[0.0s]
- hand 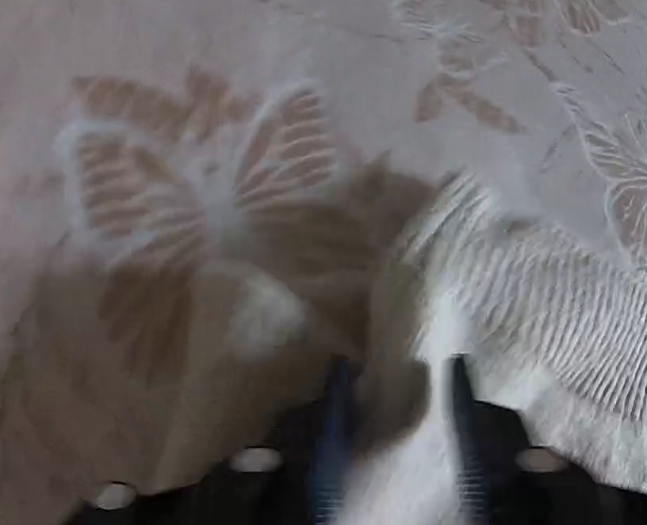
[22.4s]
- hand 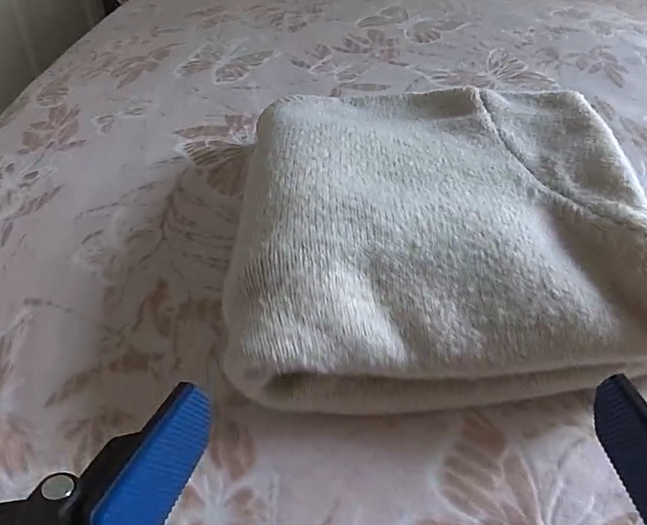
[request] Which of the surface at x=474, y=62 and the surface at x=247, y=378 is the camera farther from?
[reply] surface at x=474, y=62
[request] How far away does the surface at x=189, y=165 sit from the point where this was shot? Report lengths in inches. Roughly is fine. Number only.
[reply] 16
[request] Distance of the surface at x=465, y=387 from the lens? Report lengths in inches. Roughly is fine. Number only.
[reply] 9
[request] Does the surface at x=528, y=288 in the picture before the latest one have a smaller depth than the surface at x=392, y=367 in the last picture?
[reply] Yes
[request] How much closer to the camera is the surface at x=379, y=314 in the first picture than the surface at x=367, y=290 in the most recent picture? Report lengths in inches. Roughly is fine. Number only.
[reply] 2
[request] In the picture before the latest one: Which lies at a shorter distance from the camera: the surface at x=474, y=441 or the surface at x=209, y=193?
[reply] surface at x=474, y=441
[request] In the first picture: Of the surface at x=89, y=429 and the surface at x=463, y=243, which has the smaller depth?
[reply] surface at x=89, y=429
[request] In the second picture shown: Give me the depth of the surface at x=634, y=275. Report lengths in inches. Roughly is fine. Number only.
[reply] 8
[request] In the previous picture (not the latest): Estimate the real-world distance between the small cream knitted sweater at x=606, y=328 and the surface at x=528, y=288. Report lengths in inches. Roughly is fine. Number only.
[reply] 2
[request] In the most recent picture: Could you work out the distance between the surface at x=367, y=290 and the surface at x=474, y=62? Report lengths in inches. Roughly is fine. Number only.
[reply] 16
